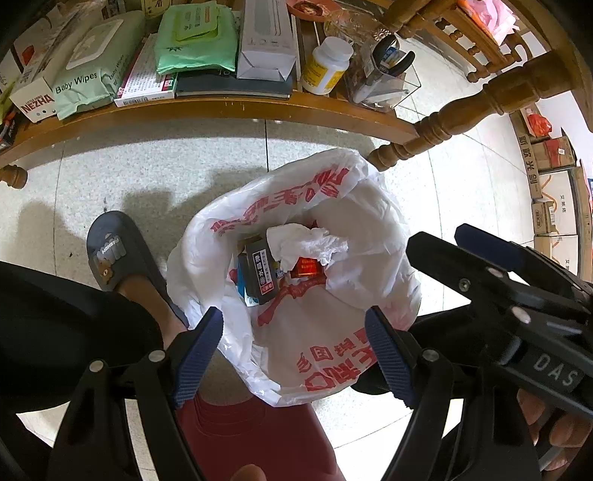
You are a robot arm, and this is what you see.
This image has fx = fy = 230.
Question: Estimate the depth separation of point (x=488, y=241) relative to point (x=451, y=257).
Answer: 32 mm.

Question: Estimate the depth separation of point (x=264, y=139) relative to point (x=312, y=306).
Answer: 90 mm.

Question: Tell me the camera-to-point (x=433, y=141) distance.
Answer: 330 mm.

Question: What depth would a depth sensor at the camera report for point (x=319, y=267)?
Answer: 377 mm.

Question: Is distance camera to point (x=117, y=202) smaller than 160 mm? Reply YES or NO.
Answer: NO.

